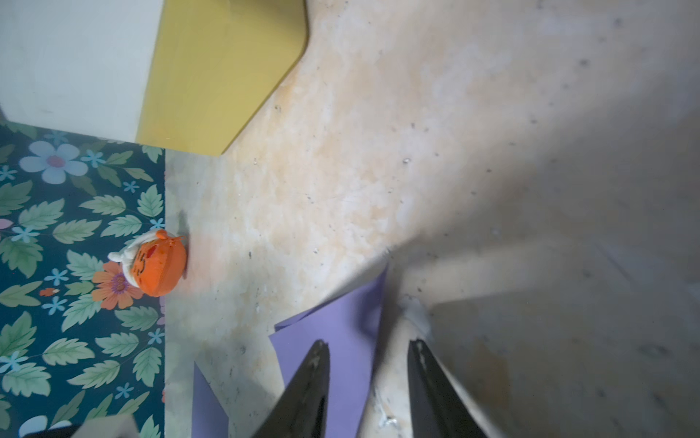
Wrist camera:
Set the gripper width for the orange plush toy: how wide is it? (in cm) 10.0 cm
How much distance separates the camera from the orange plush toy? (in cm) 36.7 cm
